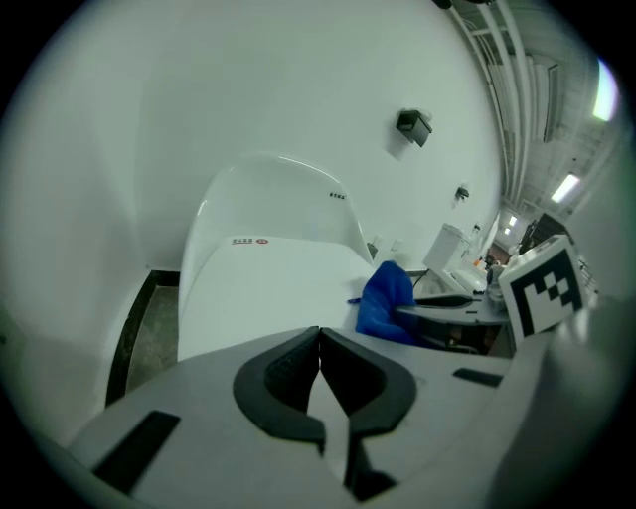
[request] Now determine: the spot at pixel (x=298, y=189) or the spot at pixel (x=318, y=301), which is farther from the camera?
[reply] the spot at pixel (x=298, y=189)
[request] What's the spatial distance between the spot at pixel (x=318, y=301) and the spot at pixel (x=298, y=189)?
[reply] 10.0 inches
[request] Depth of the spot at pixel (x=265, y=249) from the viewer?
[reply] 10.0 inches
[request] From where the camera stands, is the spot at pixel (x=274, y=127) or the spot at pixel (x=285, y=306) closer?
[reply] the spot at pixel (x=285, y=306)
